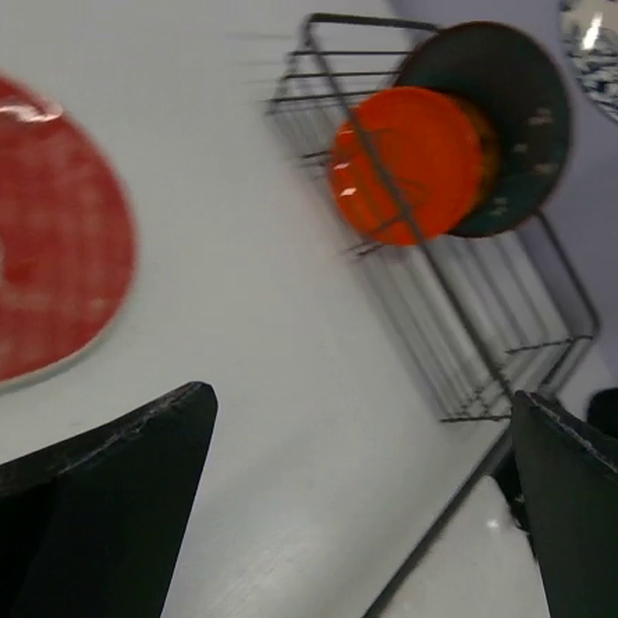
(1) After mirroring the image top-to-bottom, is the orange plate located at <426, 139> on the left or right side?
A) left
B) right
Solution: B) right
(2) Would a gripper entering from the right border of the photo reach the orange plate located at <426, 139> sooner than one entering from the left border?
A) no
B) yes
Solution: B) yes
